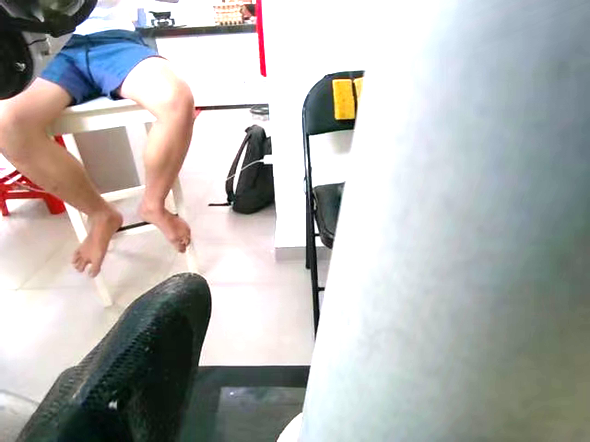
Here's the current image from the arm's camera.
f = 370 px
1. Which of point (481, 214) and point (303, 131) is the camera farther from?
point (303, 131)
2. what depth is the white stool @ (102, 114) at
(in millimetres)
928 mm
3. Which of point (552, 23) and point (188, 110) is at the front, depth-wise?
point (552, 23)
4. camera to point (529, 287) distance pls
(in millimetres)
71 mm
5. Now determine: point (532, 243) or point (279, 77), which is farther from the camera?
point (279, 77)
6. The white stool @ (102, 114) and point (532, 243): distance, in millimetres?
1042 mm
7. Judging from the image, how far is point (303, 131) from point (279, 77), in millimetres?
195 mm
